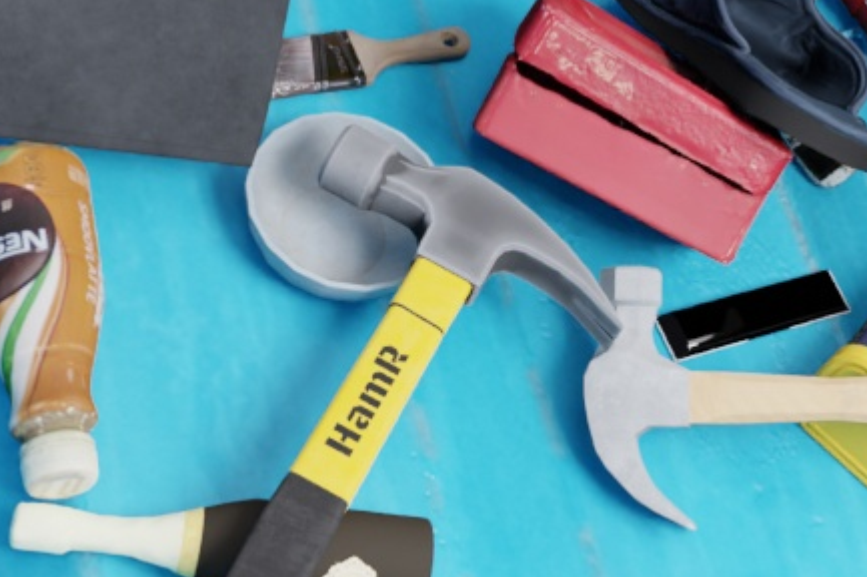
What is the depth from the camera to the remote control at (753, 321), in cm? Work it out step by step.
Edge pixels: (664, 340), (840, 289)
Physical size parallel to the image plane ≈ 10.3 cm
Size in pixels = √((840 - 664)² + (340 - 289)²) = 183 px
Focal length ≈ 1840 px
Depth = focal length × physical size / size in pixels = 1840 × 10.3 / 183 = 103.6 cm
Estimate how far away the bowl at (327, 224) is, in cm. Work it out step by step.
Edge pixels: (336, 112), (336, 300)
Physical size parallel to the image plane ≈ 9.7 cm
Size in pixels = 300 - 112 = 188 px
Depth = focal length × physical size / size in pixels = 1840 × 9.7 / 188 = 94.9 cm
